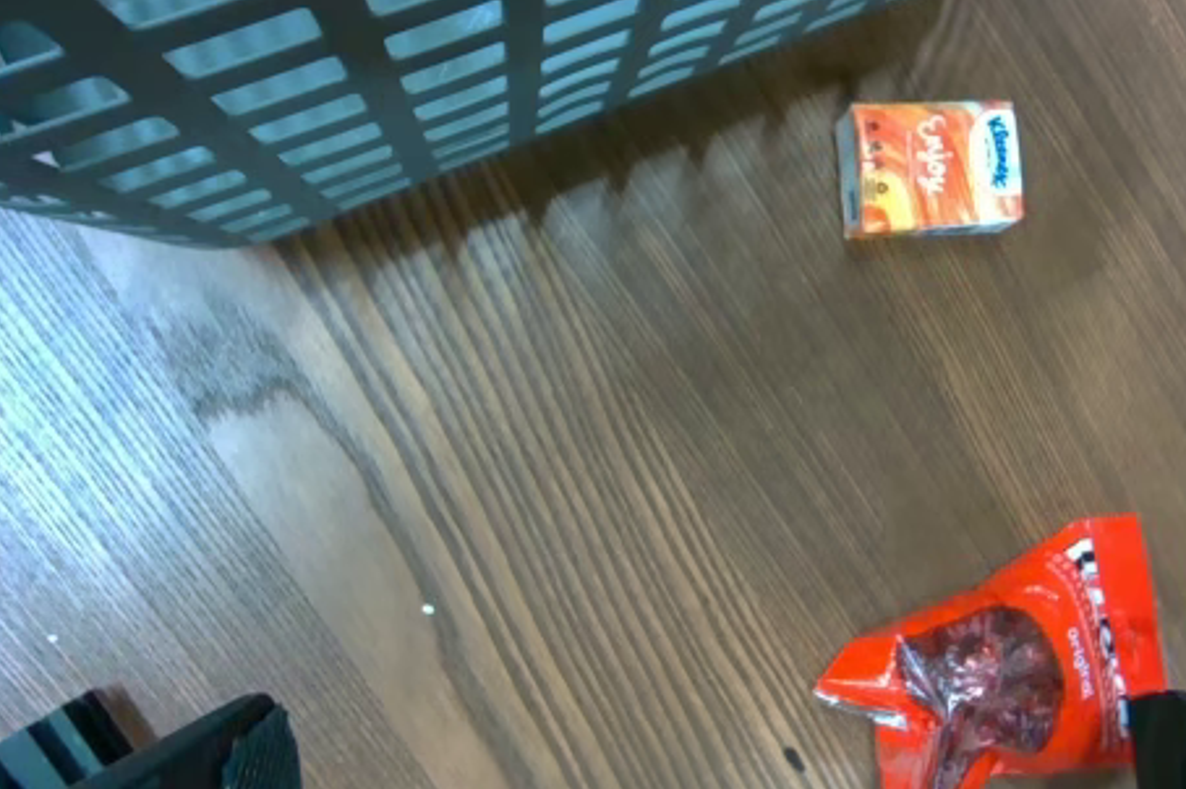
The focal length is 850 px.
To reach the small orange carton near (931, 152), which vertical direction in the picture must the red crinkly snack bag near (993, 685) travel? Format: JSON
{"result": "up"}
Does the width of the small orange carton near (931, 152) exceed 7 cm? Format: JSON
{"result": false}
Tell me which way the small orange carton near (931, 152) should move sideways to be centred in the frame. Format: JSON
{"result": "left"}
